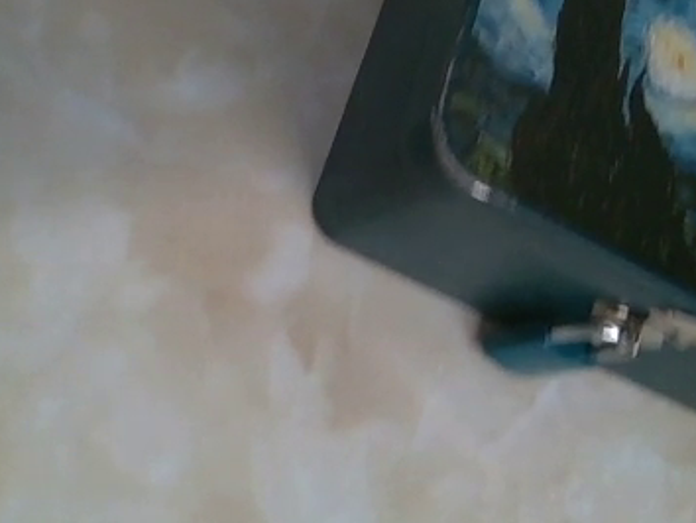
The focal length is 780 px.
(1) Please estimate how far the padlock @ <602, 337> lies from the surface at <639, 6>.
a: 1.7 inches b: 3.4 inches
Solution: b
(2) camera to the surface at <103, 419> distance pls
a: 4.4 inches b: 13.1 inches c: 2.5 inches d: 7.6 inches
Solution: d
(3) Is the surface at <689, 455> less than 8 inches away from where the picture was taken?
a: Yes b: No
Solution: b
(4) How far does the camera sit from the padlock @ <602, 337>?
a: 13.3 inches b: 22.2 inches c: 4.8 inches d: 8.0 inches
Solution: d
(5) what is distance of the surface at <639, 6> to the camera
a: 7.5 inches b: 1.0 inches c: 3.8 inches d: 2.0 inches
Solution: a
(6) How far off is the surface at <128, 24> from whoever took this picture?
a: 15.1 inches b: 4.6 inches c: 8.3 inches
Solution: c
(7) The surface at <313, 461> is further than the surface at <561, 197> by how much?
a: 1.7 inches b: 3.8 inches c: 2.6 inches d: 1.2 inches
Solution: a
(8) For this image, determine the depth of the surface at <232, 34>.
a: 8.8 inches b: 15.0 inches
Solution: a
